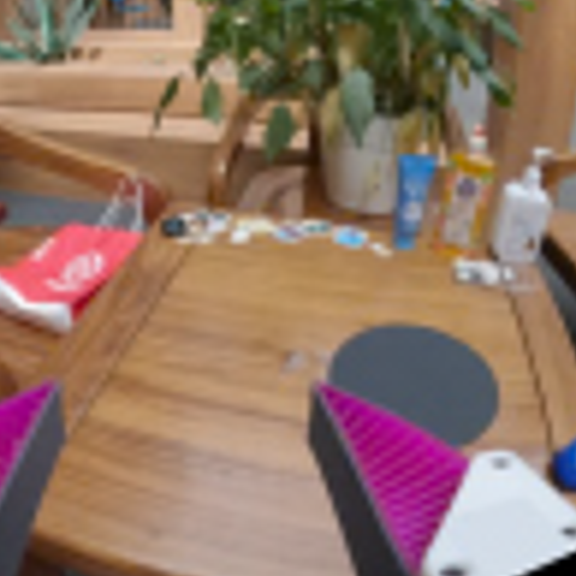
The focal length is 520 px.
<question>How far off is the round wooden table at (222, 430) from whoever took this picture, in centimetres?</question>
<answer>52.3 centimeters.</answer>
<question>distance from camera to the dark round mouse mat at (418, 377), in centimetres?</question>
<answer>61.4 centimeters.</answer>
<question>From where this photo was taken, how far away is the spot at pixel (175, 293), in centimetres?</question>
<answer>70.9 centimeters.</answer>
